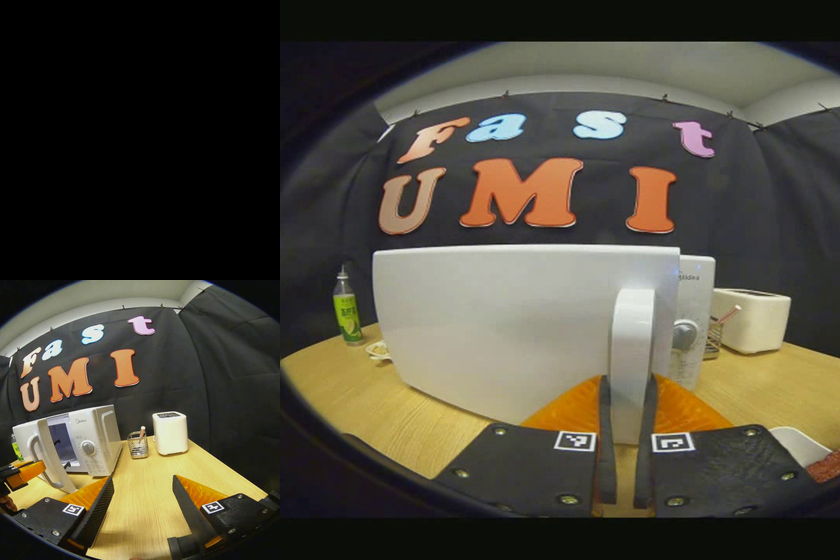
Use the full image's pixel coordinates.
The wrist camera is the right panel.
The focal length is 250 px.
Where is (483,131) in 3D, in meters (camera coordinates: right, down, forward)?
(-0.341, -0.638, 0.777)

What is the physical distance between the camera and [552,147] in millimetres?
770

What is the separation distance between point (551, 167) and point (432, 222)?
1.506 feet

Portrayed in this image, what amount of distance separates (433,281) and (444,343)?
0.194ft

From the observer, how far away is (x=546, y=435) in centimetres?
7.5

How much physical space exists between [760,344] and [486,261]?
473 millimetres

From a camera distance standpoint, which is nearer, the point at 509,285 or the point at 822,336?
the point at 509,285

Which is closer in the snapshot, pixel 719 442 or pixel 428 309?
pixel 719 442

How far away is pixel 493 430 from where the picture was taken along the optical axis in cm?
7.8

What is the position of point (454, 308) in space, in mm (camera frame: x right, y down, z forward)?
(-82, 23, 178)

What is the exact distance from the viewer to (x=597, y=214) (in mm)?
720

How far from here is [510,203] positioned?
765mm

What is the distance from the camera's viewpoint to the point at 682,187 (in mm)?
633

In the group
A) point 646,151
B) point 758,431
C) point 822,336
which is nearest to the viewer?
point 758,431

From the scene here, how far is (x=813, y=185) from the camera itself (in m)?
0.394

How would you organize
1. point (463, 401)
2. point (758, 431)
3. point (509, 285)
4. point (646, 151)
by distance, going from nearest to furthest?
point (758, 431), point (509, 285), point (463, 401), point (646, 151)

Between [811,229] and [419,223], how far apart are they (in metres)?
1.256

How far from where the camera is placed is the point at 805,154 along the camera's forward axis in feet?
1.304

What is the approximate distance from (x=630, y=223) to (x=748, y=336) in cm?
47.7

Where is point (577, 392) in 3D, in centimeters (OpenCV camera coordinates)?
(0.6, 6.8, 12.1)

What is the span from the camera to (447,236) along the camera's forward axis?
30.64 inches

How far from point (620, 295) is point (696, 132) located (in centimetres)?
88.4
